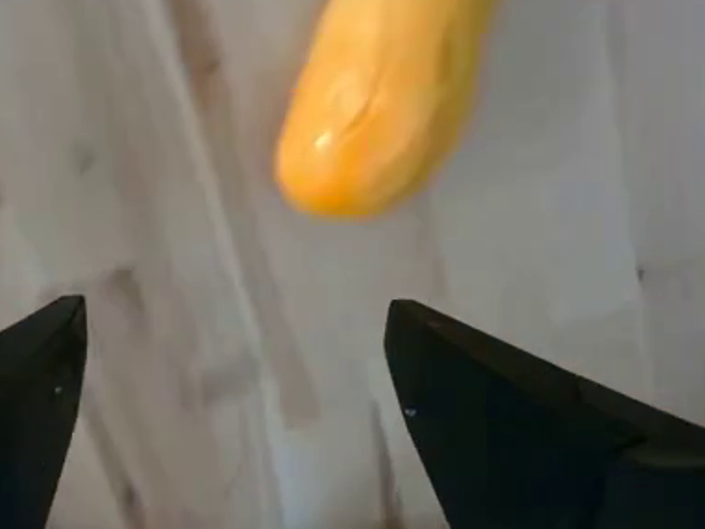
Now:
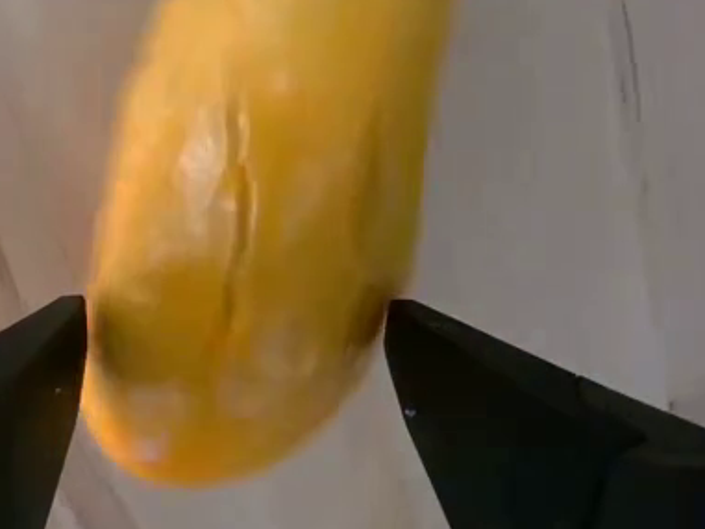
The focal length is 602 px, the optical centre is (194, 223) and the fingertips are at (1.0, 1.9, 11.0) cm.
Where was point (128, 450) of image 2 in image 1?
[299, 184]
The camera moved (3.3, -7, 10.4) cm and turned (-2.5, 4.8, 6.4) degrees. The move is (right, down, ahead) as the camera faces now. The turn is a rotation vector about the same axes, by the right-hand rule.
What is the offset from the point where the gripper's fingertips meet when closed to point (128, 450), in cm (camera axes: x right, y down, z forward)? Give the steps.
In image 1: (299, 184)
Lens distortion: small
With the camera's turn undone = (299, 184) rotated by (2.5, -4.8, -6.4) degrees = (242, 150)
Parallax in y = 150 - 450 = -300 px
Pixels from centre = 150 - 223 = -73 px
Depth = (focal length · move down - pixels from centre · move ahead) / parallax = (602 · (-7) - (-73) · 10.4) / (-300) = (-4214 - (-759.2)) / (-300) = -3454.8 / (-300) = 11.5 cm
Right of the camera = (x - centre x) · depth / focal length = (128 - 194) · 11.5 / 602 = -1.3 cm
Down from the camera = (y - centre y) · depth / focal length = (450 - 223) · 11.5 / 602 = 4.3 cm
From the fingertips = (right, down, depth) - fingertips = (-1.3, 4.3, 11.5) - (1.0, 1.9, 11.0) = (-2.3, 2.4, 0.5) cm
Is that point where the fingertips would close? no
